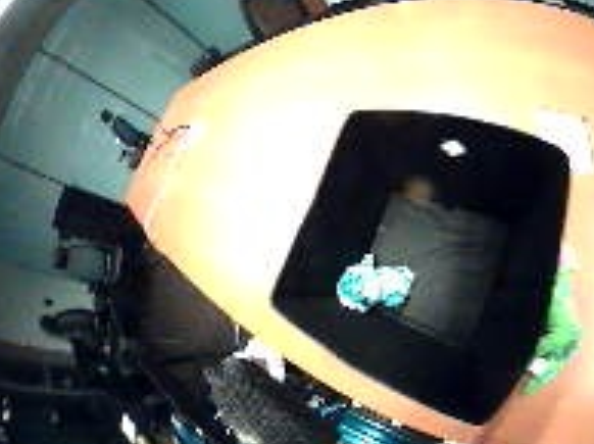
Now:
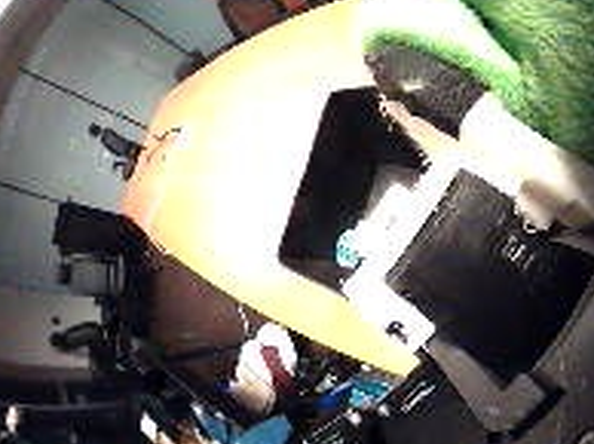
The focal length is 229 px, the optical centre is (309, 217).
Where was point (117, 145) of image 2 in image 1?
[127, 134]
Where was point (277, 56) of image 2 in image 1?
[295, 62]
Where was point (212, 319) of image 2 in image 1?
[203, 324]
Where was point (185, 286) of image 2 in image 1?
[178, 287]
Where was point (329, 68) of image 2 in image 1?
[350, 82]
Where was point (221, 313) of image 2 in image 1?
[213, 319]
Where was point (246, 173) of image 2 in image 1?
[251, 182]
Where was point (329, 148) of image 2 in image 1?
[343, 172]
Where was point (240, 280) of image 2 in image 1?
[235, 301]
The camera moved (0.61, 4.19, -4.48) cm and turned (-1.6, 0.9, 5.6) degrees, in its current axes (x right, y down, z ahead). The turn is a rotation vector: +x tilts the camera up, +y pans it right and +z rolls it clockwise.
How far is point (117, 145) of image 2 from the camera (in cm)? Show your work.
In image 1: (127, 134)
Lens distortion: too large to triangulate
Depth ≈ 279.3 cm
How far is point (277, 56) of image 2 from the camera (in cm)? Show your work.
In image 1: (295, 62)
Lens distortion: too large to triangulate
Depth ≈ 93.9 cm
